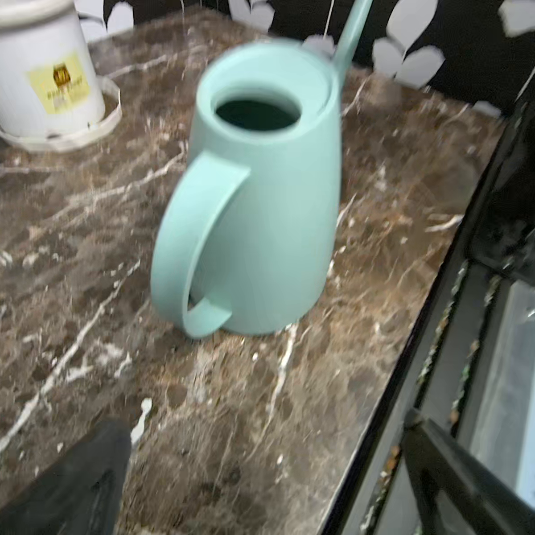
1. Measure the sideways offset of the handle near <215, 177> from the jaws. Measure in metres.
left by 0.026 metres
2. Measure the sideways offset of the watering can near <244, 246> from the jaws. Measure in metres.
left by 0.013 metres
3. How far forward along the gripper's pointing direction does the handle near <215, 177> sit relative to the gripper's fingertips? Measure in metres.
about 0.095 metres
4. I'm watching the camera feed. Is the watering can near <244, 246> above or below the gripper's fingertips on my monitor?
above
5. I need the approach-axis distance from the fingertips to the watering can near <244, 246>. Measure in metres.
about 0.110 metres
